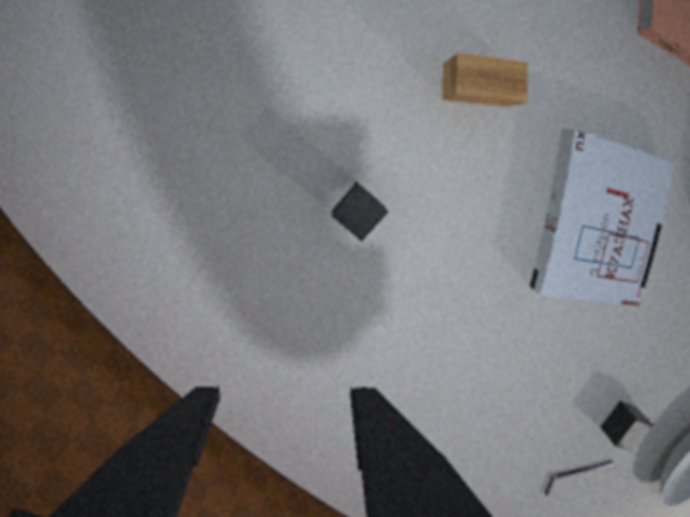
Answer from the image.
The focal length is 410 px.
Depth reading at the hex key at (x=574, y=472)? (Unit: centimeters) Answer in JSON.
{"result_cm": 37.1}
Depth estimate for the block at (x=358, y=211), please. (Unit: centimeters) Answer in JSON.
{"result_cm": 26.8}
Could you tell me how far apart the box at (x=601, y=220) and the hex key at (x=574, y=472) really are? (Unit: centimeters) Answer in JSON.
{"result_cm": 28.8}
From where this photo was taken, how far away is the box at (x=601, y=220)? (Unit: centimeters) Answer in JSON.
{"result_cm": 27.6}
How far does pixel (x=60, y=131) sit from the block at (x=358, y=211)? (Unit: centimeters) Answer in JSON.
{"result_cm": 25.3}
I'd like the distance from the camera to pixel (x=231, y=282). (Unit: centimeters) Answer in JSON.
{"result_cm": 31.0}
